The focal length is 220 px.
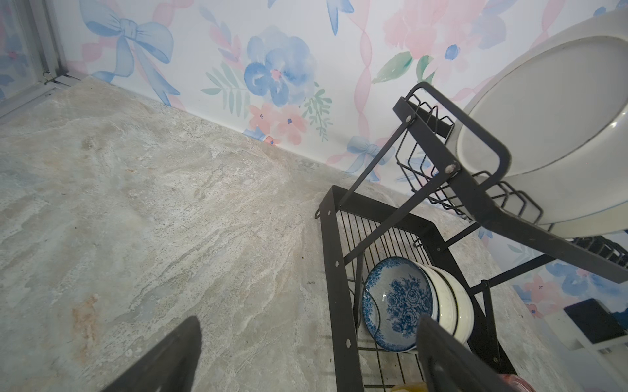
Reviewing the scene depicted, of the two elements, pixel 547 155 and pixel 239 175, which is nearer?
pixel 547 155

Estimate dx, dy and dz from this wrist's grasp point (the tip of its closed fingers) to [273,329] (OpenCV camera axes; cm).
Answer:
(-4.4, 10.1, 18.6)

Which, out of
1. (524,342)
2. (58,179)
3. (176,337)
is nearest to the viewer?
(176,337)

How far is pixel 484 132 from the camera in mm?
179

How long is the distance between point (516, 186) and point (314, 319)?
27.1 cm

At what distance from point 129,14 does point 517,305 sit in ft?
3.461

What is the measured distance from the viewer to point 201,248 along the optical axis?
0.304 meters

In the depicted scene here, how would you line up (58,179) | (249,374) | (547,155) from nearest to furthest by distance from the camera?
(547,155)
(249,374)
(58,179)

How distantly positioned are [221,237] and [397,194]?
1.778 ft

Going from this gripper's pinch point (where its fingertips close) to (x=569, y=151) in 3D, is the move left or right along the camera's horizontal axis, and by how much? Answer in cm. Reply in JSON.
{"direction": "right", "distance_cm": 20.5}

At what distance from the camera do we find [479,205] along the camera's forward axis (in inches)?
6.66

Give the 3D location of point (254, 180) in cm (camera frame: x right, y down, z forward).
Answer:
(-10.7, -3.9, 43.6)

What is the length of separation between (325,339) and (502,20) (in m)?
0.651

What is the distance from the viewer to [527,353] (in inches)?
18.66

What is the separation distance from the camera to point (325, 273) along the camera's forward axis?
1.110 ft

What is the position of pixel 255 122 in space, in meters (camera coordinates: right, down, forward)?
(-0.130, -0.179, 0.534)

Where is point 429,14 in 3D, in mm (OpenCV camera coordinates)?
(235, -339, 425)

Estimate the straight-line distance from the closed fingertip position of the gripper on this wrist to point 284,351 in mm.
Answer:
216

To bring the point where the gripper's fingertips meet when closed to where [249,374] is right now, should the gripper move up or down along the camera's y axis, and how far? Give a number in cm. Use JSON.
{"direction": "down", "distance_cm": 12.7}

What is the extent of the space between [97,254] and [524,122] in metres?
0.471

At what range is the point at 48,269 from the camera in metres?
0.222

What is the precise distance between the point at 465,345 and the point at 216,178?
52.3 centimetres

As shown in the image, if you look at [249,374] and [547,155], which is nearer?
[547,155]

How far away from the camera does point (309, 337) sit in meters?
0.293

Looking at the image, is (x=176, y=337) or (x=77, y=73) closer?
(x=176, y=337)

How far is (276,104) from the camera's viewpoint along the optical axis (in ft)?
1.677

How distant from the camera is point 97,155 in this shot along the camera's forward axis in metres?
0.324
